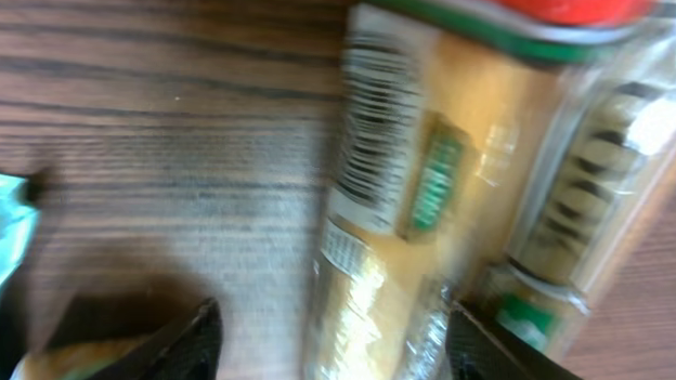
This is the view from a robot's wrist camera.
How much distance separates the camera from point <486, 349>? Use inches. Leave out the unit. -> 2.9
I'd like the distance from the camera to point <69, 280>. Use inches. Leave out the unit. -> 4.7
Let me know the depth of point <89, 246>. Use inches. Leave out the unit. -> 4.5
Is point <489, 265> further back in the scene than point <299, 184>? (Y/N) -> N
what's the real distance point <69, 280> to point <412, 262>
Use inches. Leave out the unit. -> 4.6
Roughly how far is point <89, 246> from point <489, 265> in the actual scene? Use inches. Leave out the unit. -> 4.8
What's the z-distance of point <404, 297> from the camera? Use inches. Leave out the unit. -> 3.8
